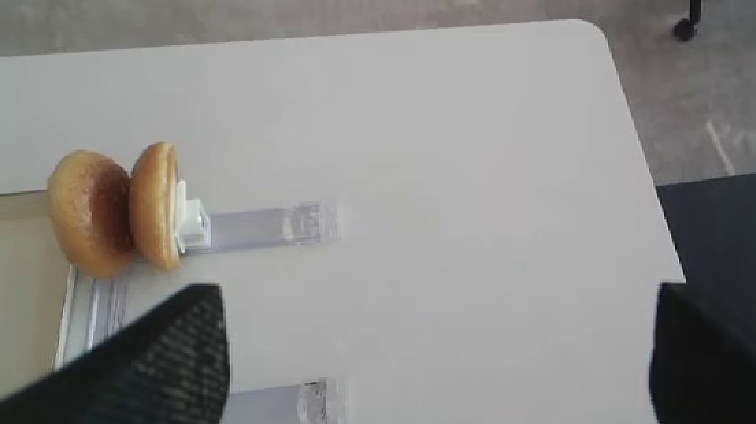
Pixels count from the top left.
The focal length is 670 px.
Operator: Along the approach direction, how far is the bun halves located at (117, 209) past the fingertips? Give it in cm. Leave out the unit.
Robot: 33.6
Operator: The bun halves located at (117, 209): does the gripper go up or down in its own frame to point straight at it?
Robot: down
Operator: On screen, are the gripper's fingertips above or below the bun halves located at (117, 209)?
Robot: Below.
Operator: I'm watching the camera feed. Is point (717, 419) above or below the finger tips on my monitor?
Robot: Below.
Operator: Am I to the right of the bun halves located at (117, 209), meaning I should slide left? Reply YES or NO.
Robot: YES.
